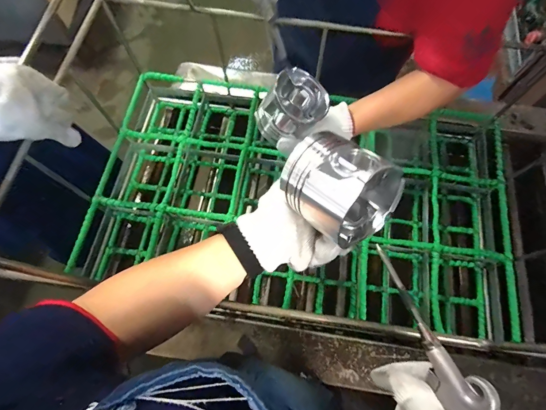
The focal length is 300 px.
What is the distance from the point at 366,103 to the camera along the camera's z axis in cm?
53.4

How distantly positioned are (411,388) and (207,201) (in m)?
0.550

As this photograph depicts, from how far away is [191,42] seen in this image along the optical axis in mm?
2045

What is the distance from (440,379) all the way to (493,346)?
5.72 inches

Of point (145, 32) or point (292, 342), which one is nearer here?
point (292, 342)

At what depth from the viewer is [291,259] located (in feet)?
1.150

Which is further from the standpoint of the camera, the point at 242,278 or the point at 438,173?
the point at 438,173

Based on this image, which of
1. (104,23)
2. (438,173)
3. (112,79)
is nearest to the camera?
(438,173)

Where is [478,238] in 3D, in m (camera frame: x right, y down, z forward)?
(0.451, 0.074, 0.648)

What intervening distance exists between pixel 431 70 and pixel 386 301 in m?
0.430

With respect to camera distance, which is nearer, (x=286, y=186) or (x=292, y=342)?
(x=286, y=186)

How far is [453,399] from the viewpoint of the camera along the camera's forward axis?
9.09 inches

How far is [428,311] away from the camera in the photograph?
536 millimetres

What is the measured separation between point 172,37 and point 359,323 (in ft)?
6.921

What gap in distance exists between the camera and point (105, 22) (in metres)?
1.502

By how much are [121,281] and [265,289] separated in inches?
14.08

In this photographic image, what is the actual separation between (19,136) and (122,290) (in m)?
0.265

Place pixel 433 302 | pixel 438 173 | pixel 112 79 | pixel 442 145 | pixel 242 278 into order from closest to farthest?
pixel 242 278
pixel 433 302
pixel 438 173
pixel 442 145
pixel 112 79

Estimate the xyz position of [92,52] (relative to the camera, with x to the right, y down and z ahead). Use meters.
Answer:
(-0.883, -0.742, 1.553)

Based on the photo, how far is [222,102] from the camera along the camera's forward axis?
2.539ft

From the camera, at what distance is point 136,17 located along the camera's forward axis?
1.746 m

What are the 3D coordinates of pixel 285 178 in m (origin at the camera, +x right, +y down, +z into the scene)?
(0.014, -0.027, 0.316)

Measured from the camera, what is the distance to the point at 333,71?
0.632 m
